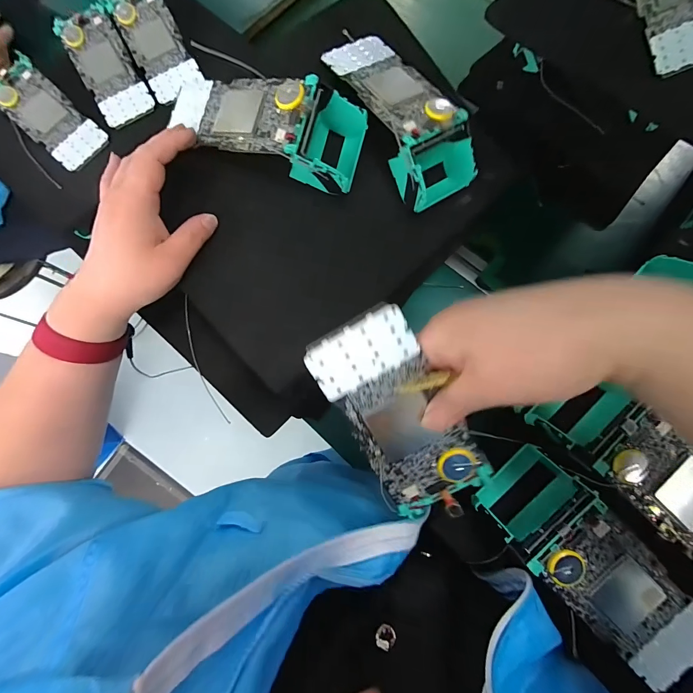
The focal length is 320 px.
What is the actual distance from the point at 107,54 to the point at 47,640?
0.596m

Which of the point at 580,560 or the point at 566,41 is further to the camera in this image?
the point at 566,41

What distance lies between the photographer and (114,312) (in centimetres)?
25.3

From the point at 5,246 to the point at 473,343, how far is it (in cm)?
105.7

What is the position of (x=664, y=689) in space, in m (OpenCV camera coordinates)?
(0.224, 0.242, 0.225)

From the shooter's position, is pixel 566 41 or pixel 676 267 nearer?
pixel 676 267

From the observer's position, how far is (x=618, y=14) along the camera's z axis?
322 millimetres

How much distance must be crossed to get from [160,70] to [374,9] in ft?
0.938

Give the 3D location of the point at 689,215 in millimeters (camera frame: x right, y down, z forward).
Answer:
(451, -172, 419)

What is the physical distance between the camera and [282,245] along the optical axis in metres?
0.302

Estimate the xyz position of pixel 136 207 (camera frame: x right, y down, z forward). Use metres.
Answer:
(-0.155, -0.103, 0.236)

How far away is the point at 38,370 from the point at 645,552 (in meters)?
0.466

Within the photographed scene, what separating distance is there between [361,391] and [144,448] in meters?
1.258

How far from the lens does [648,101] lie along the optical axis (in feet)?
1.123

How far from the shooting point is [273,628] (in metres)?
0.166

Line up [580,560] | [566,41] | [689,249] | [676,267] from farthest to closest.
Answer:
[689,249] > [566,41] > [676,267] > [580,560]

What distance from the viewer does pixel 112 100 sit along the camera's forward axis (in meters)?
0.414

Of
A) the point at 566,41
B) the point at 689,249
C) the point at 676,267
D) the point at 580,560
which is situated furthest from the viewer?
the point at 689,249

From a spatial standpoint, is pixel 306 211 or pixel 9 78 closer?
pixel 306 211

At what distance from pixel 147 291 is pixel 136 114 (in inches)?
12.75

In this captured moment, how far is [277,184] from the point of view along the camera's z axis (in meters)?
0.286

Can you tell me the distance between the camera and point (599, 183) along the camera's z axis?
0.409 meters

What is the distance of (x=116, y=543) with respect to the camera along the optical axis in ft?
0.662
